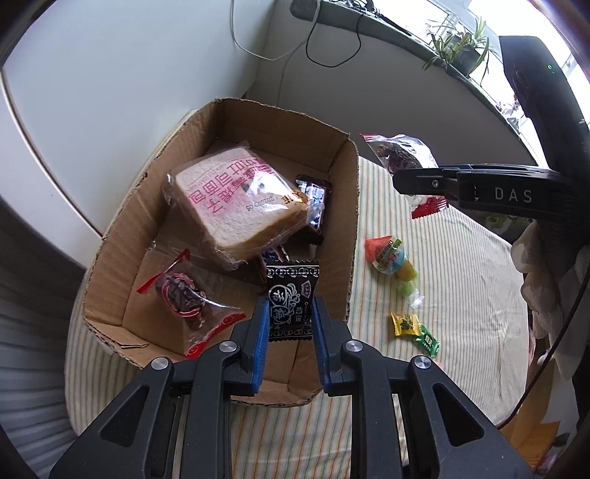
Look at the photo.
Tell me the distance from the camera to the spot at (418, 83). 43.3 cm
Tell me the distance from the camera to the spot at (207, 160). 18.2 cm
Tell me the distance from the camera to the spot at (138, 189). 14.3 cm
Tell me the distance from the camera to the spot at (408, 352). 20.6 cm
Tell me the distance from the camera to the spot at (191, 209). 16.3 cm
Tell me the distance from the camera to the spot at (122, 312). 14.7 cm
